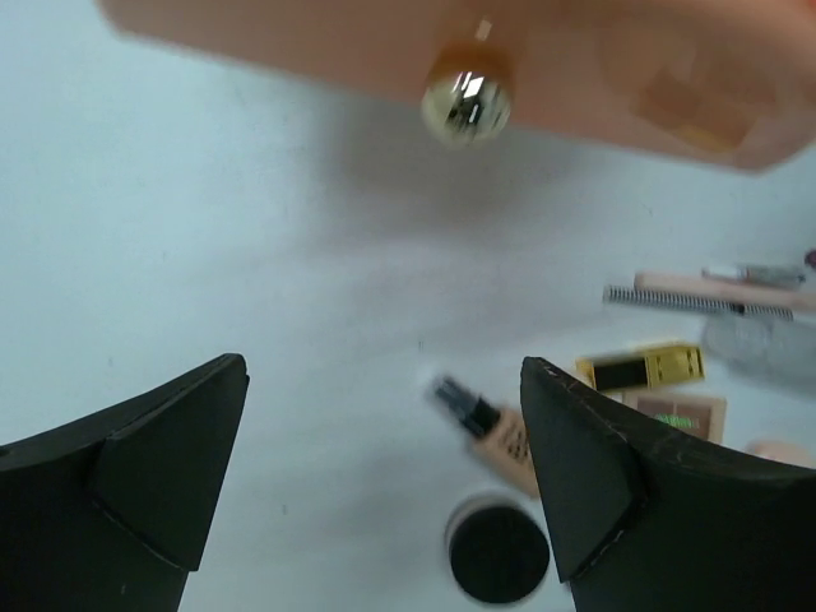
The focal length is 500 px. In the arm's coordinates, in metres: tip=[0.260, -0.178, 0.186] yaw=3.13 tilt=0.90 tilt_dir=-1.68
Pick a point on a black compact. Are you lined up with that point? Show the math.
Black compact: at (497, 552)
Where the gripper would land, going straight down: (362, 340)
Gap right in the image ≈ 0.082 m
Gap up in the image ≈ -0.129 m
Image right, in the arm's axes = (cos(yaw), sin(yaw)) = (cos(3.13), sin(3.13)) = (-1.000, 0.012)
Image up, in the arm's axes = (-sin(yaw), cos(yaw)) = (-0.012, -1.000)
Move = gap right × image right + gap up × image up = 0.082 × (-1.000, 0.012) + (-0.129) × (-0.012, -1.000) = (-0.080, 0.130) m
Target = tip + move = (0.260, -0.178) + (-0.080, 0.130) = (0.180, -0.048) m
Length of the move = √((-0.080)² + 0.130²) = 0.153 m
Lined up (within 0.02 m)? 0.153 ≥ 0.02, so no
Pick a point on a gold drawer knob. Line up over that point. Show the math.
Gold drawer knob: at (467, 106)
Where the gripper would land, going straight down: (362, 340)
Gap right in the image ≈ 0.018 m
Gap up in the image ≈ 0.065 m
Image right, in the arm's axes = (cos(yaw), sin(yaw)) = (cos(3.13), sin(3.13)) = (-1.000, 0.012)
Image up, in the arm's axes = (-sin(yaw), cos(yaw)) = (-0.012, -1.000)
Move = gap right × image right + gap up × image up = 0.018 × (-1.000, 0.012) + 0.065 × (-0.012, -1.000) = (-0.019, -0.065) m
Target = tip + move = (0.260, -0.178) + (-0.019, -0.065) = (0.241, -0.243) m
Length of the move = √((-0.019)² + (-0.065)²) = 0.068 m
Lined up before moving (within 0.02 m)? 0.068 ≥ 0.02, so no
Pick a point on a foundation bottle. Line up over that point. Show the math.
Foundation bottle: at (491, 434)
Where the gripper would land, going straight down: (362, 340)
Gap right in the image ≈ 0.076 m
Gap up in the image ≈ -0.055 m
Image right, in the arm's axes = (cos(yaw), sin(yaw)) = (cos(3.13), sin(3.13)) = (-1.000, 0.012)
Image up, in the arm's axes = (-sin(yaw), cos(yaw)) = (-0.012, -1.000)
Move = gap right × image right + gap up × image up = 0.076 × (-1.000, 0.012) + (-0.055) × (-0.012, -1.000) = (-0.075, 0.056) m
Target = tip + move = (0.260, -0.178) + (-0.075, 0.056) = (0.185, -0.122) m
Length of the move = √((-0.075)² + 0.056²) = 0.094 m
Lined up before moving (within 0.02 m)? 0.094 ≥ 0.02, so no
